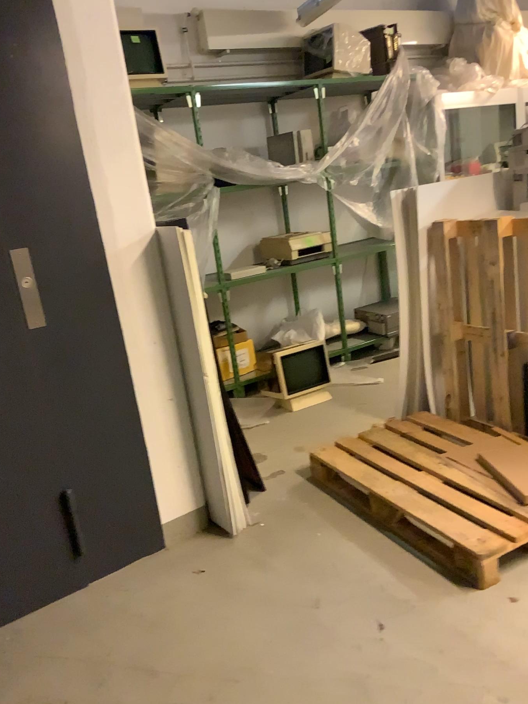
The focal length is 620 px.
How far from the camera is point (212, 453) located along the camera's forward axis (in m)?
2.76

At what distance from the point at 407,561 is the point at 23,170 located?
208 centimetres

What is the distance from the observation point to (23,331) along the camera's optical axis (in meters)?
2.33

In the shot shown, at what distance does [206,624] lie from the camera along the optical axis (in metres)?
2.28

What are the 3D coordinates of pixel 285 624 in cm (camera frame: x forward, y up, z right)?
(222, -98, 8)

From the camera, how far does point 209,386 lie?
2671mm

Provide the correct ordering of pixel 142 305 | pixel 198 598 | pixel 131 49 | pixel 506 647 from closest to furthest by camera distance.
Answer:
pixel 506 647
pixel 198 598
pixel 142 305
pixel 131 49

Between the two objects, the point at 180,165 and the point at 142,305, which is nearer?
the point at 142,305

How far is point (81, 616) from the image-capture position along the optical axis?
2.42m

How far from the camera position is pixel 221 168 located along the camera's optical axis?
416cm

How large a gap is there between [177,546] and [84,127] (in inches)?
71.2

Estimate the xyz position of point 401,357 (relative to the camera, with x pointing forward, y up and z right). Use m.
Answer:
(3.59, -0.03, 0.80)

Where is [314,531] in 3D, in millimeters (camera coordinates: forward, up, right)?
(2770, -806, 226)

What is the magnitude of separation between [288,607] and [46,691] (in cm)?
87

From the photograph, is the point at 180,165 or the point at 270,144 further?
the point at 270,144

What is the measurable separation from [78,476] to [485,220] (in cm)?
243

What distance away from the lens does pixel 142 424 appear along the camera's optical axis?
2668 millimetres

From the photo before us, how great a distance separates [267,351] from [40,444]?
7.94ft

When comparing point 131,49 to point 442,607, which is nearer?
point 442,607

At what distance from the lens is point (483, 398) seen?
3.33 meters

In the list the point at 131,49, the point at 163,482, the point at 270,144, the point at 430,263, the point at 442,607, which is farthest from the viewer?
the point at 270,144

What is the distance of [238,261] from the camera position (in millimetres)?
4778

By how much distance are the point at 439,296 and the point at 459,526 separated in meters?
1.43
